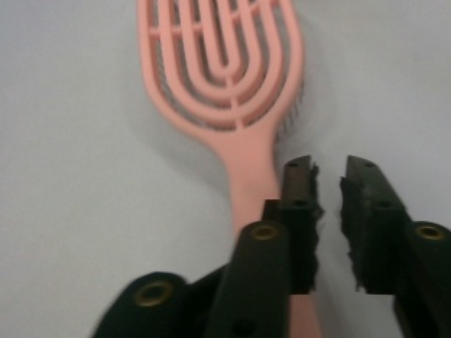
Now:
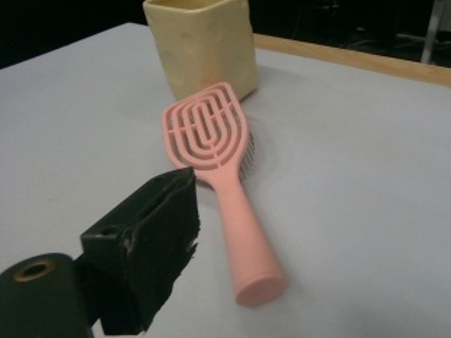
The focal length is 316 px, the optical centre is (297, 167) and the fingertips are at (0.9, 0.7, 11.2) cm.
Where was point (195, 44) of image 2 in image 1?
out of view
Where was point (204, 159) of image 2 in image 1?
[213, 107]
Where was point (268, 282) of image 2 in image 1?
out of view
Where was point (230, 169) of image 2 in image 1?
[259, 138]
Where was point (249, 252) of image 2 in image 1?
out of view
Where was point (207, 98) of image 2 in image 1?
out of view
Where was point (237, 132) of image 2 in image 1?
[281, 62]
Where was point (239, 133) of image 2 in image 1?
[284, 66]
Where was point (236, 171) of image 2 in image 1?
[269, 142]
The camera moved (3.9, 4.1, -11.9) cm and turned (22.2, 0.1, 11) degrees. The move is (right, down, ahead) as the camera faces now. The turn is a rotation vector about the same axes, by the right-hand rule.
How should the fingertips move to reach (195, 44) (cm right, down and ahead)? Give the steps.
In image 1: out of view, so can't triangulate
Depth by eye ≈ 29.1 cm
Right of the camera ≈ -9.4 cm
Down from the camera ≈ -11.5 cm
From the fingertips = (right, down, depth) - fingertips = (-9.4, -11.5, 29.1) - (0.9, 0.7, 11.2) = (-10.3, -12.2, 17.9) cm
Would the fingertips close on that exact spot? no
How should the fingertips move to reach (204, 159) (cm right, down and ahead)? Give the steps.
In image 1: (213, 107)
Lens distortion: small
Corrected for the turn = (213, 107) rotated by (-22.2, -0.1, -11) degrees = (213, 248)
Shift in y = 248 - 159 = 89 px
Pixels from centre = 248 - 167 = 81 px
Depth = (focal length · move down - pixels from centre · move ahead) / shift = (316 · 4.1 - 81 · (-11.9)) / 89 = (1295.6 - (-963.9)) / 89 = 2259.5 / 89 = 25.4 cm
Right of the camera = (x - centre x) · depth / focal length = (204 - 297) · 25.4 / 316 = -7.5 cm
Down from the camera = (y - centre y) · depth / focal length = (159 - 167) · 25.4 / 316 = -0.6 cm
From the fingertips = (right, down, depth) - fingertips = (-7.5, -0.6, 25.4) - (0.9, 0.7, 11.2) = (-8.4, -1.3, 14.2) cm
Would the fingertips close on that exact spot? no
